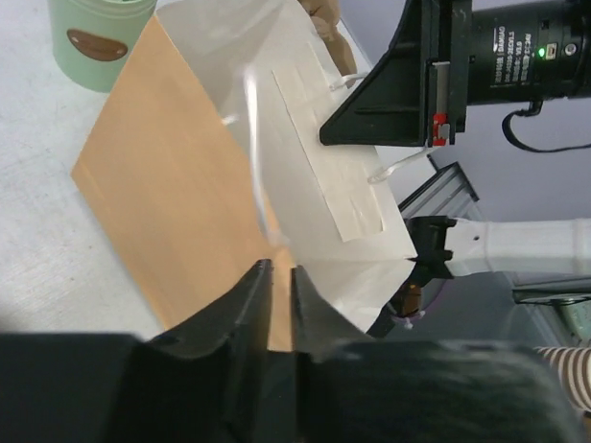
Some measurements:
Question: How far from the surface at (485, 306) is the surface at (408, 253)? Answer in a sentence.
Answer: It's about 53.7cm.

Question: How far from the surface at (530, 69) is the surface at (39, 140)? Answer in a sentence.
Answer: It's about 47.8cm.

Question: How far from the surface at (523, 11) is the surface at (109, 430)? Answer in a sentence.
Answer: It's about 27.2cm.

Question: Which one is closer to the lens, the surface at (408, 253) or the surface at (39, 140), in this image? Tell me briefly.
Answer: The surface at (408, 253), by the look of it.

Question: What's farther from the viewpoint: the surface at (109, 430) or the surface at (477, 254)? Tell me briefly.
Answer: The surface at (477, 254).

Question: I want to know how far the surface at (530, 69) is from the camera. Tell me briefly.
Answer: Close to 21.6cm.

